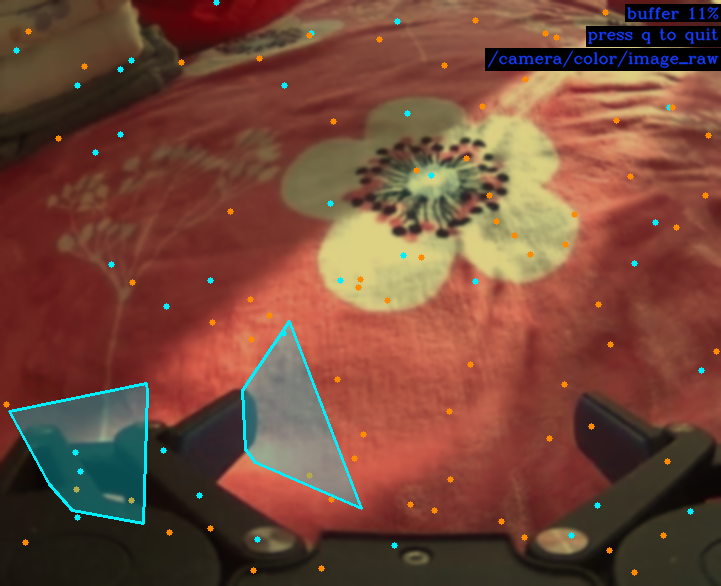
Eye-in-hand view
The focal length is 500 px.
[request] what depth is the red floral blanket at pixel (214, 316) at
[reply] Around 268 millimetres.
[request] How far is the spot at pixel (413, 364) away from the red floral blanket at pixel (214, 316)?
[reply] ~113 millimetres
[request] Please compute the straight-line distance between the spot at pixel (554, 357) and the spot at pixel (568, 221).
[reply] Best guess: 113 millimetres.
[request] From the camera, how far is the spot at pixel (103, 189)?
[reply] It's roughly 363 millimetres from the lens.
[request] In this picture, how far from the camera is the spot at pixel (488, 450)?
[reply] About 211 millimetres.
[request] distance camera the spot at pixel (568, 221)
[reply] Close to 310 millimetres.
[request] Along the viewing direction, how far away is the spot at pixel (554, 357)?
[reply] Looks like 243 millimetres.
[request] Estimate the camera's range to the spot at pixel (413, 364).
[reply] That's 248 millimetres.
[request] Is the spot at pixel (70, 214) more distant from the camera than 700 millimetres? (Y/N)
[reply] N
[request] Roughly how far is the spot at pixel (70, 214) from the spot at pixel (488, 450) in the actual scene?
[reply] I'd say 345 millimetres.
